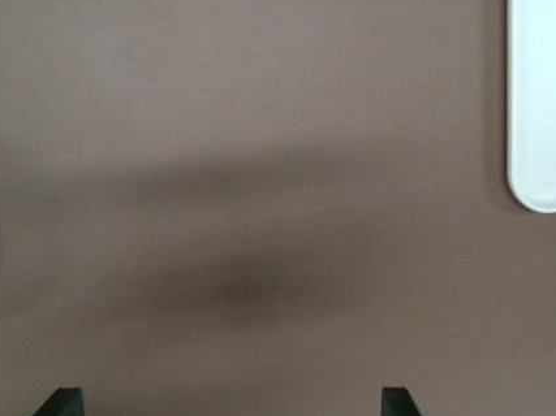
Tell me if the point at (42, 321) is nearer to the camera than 180 millimeters.
no

Tell me if the point at (214, 18) is nearer to the camera than 740 millimeters.
yes

Tell me if the point at (315, 38) is nearer to the camera than 200 millimeters.
no

Tell me if the point at (29, 9) is nearer to the camera than 100 millimeters.
no

Tell me if the point at (206, 211) is nearer to the camera than 800 millimeters.
yes

